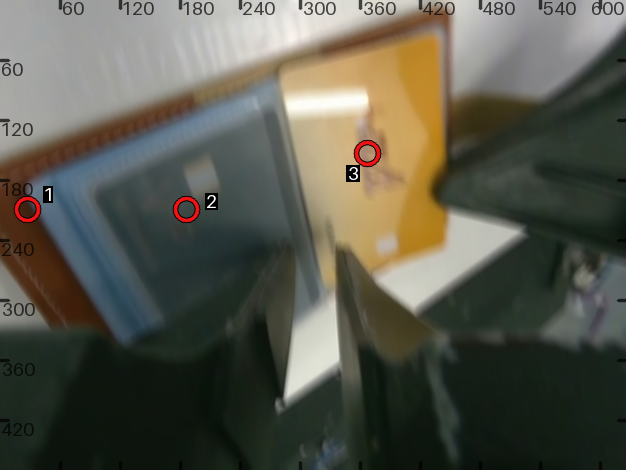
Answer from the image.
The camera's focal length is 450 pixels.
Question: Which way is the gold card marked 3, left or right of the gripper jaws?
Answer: right

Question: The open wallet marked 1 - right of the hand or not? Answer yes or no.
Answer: no

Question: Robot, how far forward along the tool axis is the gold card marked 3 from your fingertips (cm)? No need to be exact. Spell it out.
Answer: three centimetres

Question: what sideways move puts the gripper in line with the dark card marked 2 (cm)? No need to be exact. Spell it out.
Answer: left: four centimetres

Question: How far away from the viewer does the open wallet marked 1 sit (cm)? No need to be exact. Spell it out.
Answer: eleven centimetres

